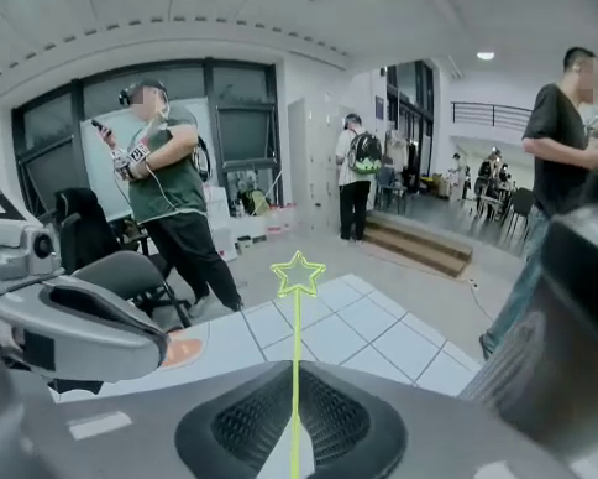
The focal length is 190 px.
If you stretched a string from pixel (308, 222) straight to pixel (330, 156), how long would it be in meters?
0.91 meters
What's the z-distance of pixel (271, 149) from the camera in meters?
2.64 meters
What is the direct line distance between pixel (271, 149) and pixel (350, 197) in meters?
1.36 meters
